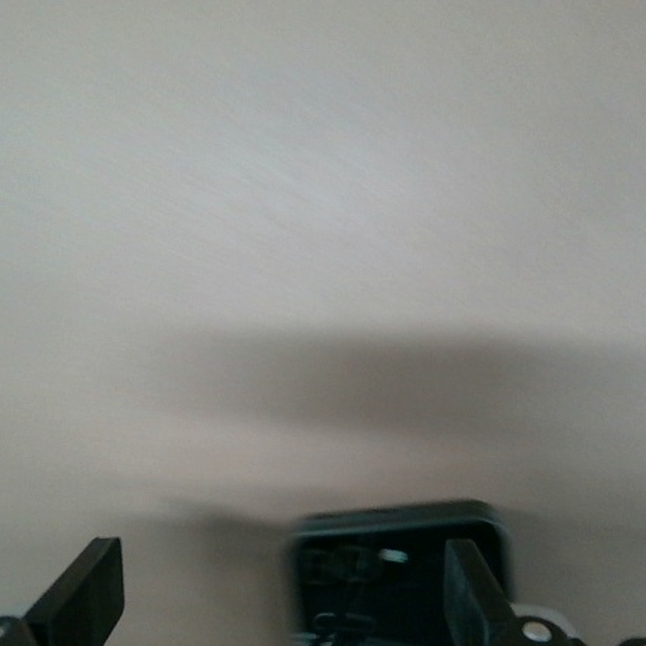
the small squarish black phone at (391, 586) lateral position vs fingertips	3.4 cm to the right
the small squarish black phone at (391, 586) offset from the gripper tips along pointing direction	1.3 cm
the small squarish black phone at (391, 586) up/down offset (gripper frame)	1.8 cm down
